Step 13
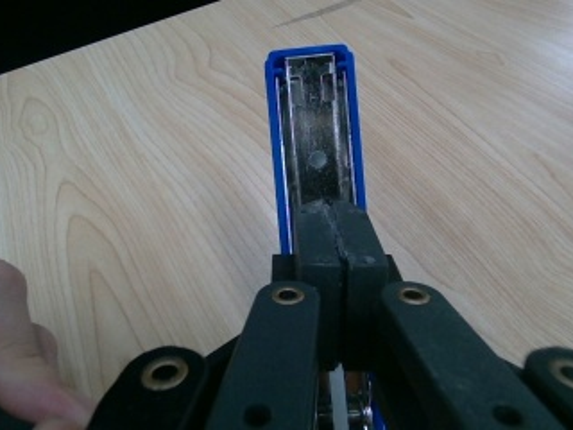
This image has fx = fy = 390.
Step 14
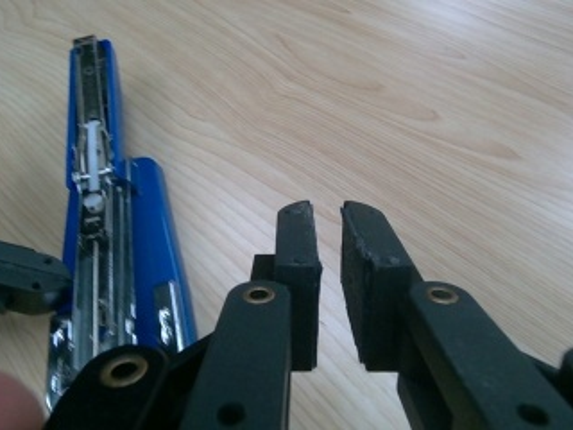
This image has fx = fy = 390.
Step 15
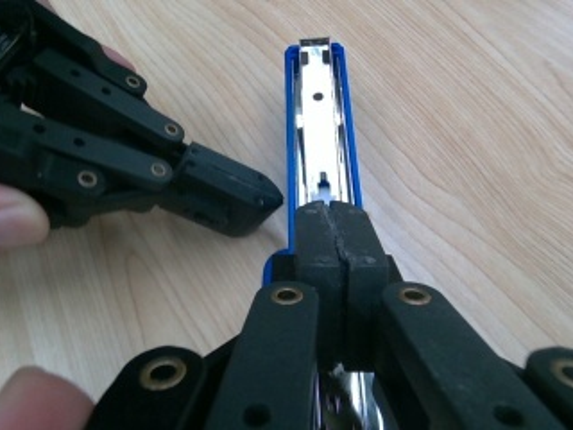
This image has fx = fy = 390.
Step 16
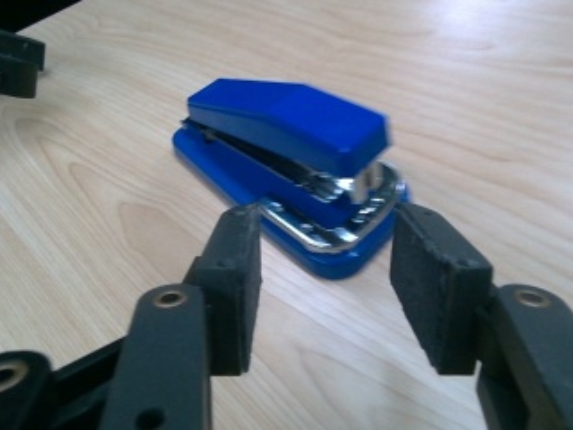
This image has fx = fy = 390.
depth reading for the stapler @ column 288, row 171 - 16.9cm
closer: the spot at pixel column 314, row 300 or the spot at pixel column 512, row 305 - the spot at pixel column 512, row 305
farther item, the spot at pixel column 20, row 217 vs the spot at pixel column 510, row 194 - the spot at pixel column 20, row 217
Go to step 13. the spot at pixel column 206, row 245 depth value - 18.8cm
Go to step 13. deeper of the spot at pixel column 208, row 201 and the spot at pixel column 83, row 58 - the spot at pixel column 83, row 58
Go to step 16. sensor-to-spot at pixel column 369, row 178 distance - 15.5cm
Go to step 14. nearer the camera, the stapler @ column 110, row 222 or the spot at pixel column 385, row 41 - the stapler @ column 110, row 222
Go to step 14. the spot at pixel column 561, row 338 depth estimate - 15.6cm
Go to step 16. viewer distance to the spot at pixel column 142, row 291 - 17.1cm
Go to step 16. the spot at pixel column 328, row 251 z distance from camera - 15.5cm
